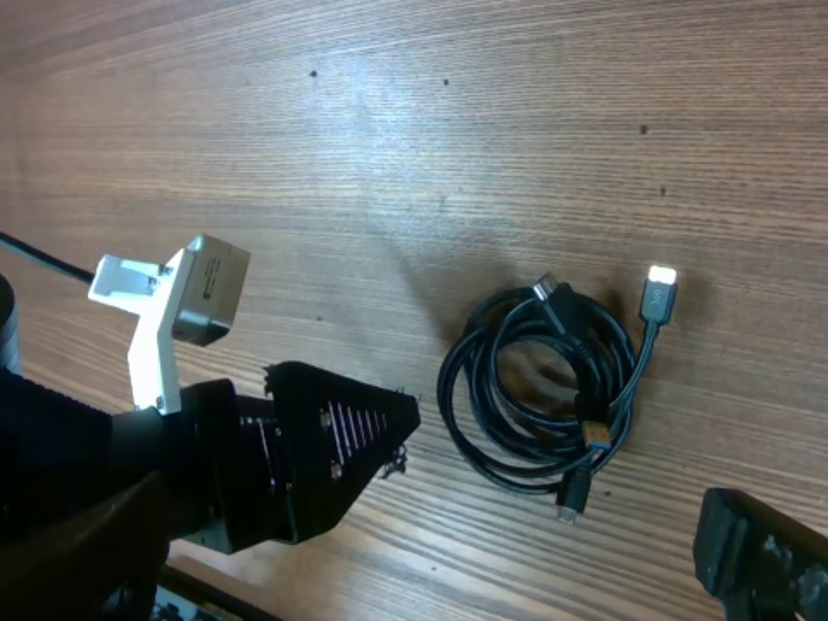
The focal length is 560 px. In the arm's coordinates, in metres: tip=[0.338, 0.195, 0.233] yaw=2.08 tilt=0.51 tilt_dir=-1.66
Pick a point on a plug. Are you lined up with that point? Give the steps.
Plug: pixel (659, 290)
Where the gripper would land: (627, 315)
Offset right in the picture ≈ 0.018 m
Offset up in the picture ≈ 0.018 m
Picture right, in the arm's axes = (cos(yaw), sin(yaw)) = (cos(2.08), sin(2.08)) = (-0.487, 0.873)
Picture up, in the arm's axes = (-sin(yaw), cos(yaw)) = (-0.873, -0.487)
Move = offset right * picture right + offset up * picture up = 0.018 * (-0.487, 0.873) + 0.018 * (-0.873, -0.487) = (-0.024, 0.007) m
Goal = tip + move = (0.338, 0.195) + (-0.024, 0.007) = (0.314, 0.202) m
Length of the move = sqrt((-0.024)^2 + 0.007^2) = 0.025 m
Lined up (within 0.02 m)? 0.025 >= 0.02, so no
